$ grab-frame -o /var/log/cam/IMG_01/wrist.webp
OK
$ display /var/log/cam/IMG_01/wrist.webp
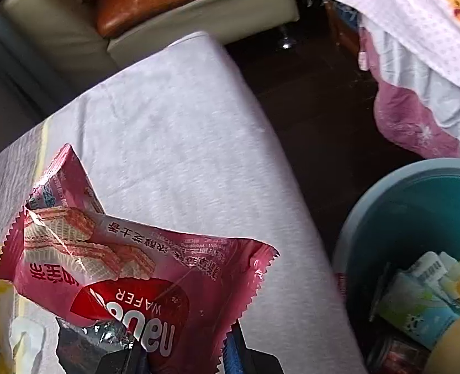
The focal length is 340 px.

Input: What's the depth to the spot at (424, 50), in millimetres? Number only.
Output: 372
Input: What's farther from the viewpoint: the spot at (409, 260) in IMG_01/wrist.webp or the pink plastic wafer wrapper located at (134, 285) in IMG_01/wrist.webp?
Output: spot at (409, 260) in IMG_01/wrist.webp
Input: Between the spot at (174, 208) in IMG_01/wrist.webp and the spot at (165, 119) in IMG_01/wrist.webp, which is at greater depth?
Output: spot at (165, 119) in IMG_01/wrist.webp
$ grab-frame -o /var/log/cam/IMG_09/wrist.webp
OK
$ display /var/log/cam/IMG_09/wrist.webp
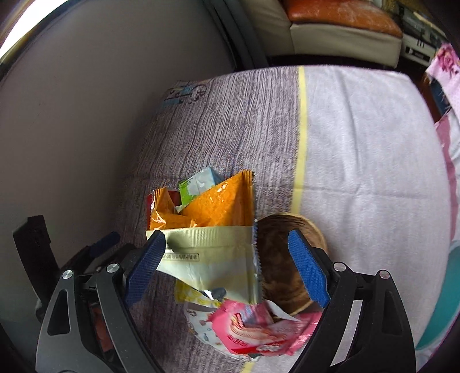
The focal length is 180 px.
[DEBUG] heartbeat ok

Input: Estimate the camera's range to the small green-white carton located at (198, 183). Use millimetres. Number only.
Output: 201
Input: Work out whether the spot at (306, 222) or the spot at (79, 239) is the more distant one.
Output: spot at (79, 239)
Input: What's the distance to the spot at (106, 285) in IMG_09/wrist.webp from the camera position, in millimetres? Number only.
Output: 53
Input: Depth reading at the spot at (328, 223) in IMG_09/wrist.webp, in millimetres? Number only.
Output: 165
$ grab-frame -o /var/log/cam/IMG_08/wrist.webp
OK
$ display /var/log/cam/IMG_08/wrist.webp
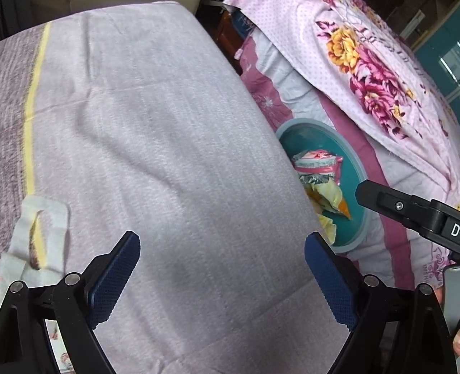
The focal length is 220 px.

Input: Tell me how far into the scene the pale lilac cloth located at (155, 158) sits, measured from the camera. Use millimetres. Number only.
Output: 183
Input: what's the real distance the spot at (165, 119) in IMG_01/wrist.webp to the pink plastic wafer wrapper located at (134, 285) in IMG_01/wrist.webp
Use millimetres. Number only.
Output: 260
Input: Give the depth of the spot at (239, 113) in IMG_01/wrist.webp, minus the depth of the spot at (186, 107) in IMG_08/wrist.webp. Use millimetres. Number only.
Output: 88
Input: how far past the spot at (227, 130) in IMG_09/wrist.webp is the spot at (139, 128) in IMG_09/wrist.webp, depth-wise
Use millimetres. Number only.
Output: 120
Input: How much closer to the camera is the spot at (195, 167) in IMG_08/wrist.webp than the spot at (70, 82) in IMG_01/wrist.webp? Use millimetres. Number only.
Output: 840
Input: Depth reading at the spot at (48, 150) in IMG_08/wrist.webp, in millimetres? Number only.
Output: 147
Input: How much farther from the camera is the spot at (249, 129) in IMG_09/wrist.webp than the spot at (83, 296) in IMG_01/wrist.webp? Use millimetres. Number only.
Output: 150
